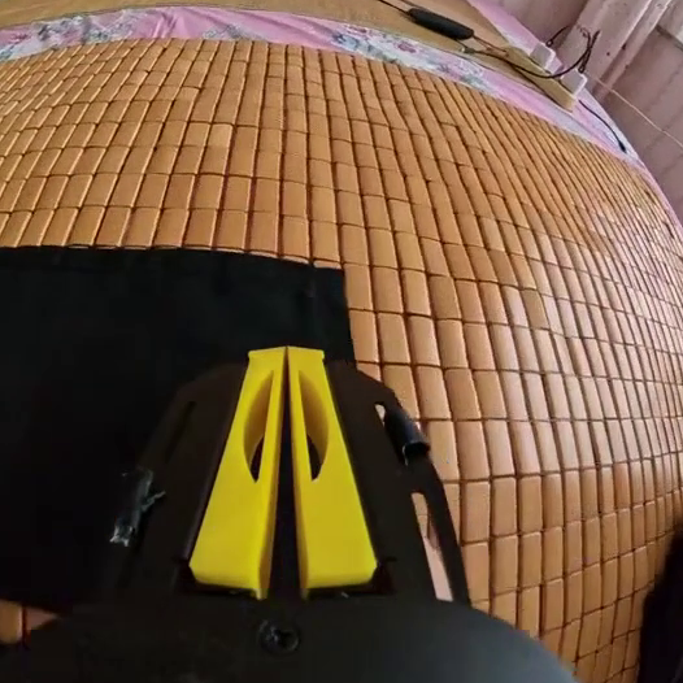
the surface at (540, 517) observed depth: 22.8 centimetres
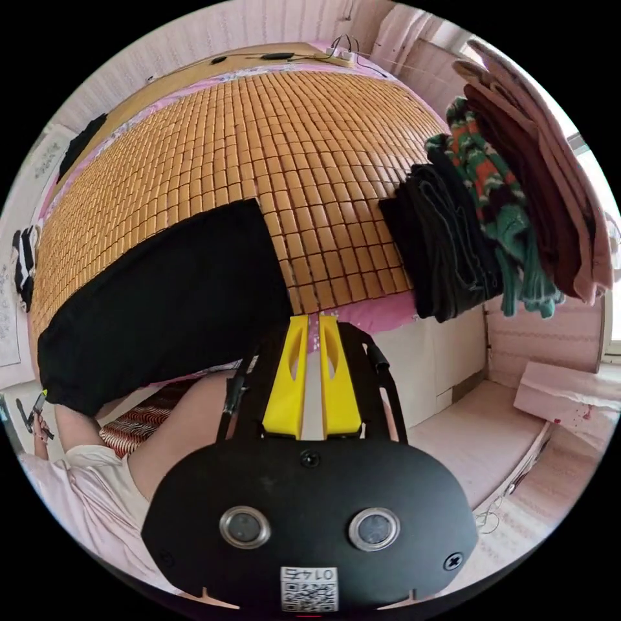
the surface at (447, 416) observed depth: 90.1 centimetres
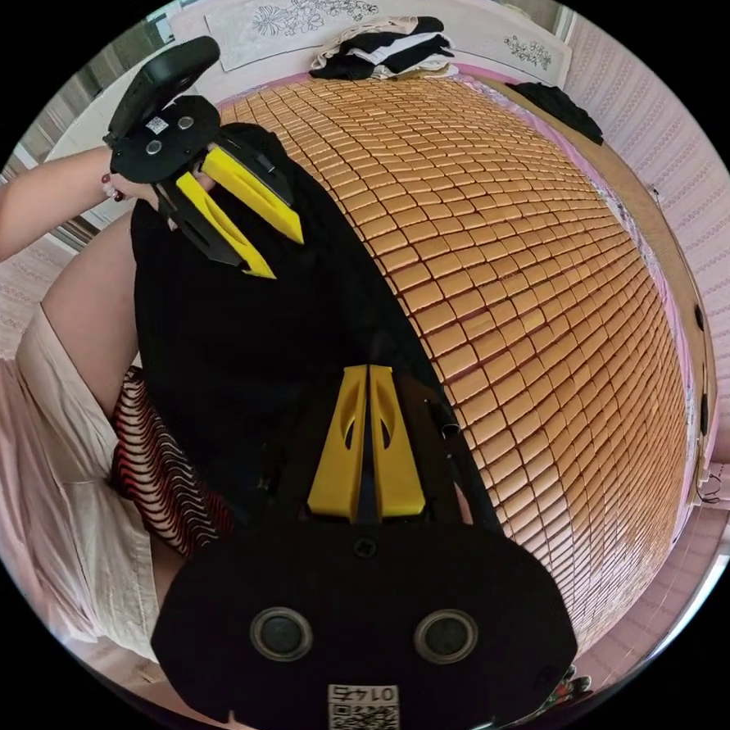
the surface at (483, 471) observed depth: 18.4 centimetres
